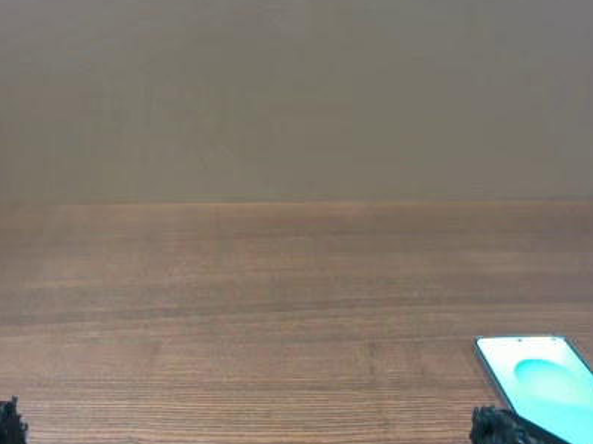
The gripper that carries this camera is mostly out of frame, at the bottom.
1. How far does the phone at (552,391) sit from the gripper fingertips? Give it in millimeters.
~307 mm
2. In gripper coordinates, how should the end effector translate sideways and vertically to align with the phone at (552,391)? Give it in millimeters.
199 mm right, 150 mm down
